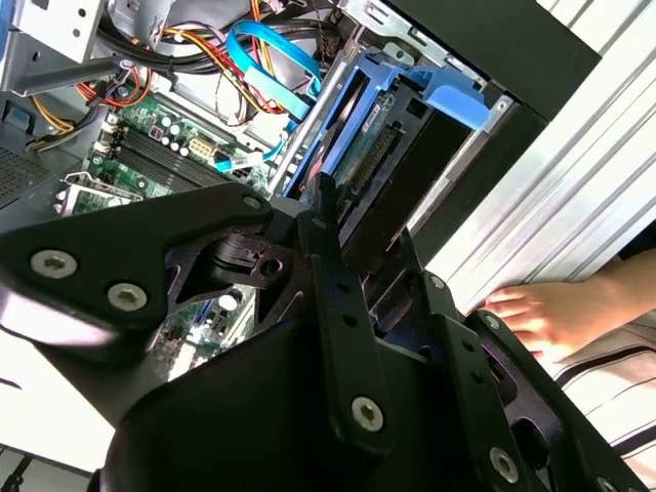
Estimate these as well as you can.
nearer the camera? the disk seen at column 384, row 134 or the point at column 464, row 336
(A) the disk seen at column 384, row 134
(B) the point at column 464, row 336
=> B
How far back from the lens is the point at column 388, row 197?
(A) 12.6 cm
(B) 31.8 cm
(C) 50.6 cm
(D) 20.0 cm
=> A
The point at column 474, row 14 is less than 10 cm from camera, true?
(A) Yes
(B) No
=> B
